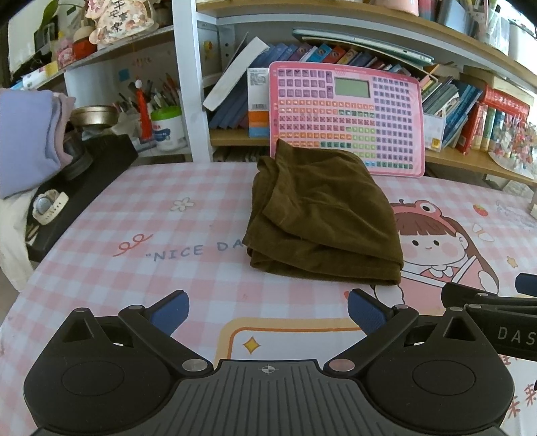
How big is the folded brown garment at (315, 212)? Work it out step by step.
Physical size ≈ 16.7 cm
Endpoints: (251, 201), (396, 227)
Size in pixels = √((396 - 251)² + (227 - 201)²) = 147 px
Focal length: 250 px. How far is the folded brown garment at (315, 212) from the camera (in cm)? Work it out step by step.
Distance = focal length · physical size / size in pixels = 250 · 16.7 / 147 = 28.4 cm
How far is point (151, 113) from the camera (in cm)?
50.7
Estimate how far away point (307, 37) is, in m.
0.361
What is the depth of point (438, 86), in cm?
39.5
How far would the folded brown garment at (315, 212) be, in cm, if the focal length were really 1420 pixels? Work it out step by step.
Distance = focal length · physical size / size in pixels = 1420 · 16.7 / 147 = 161.3 cm
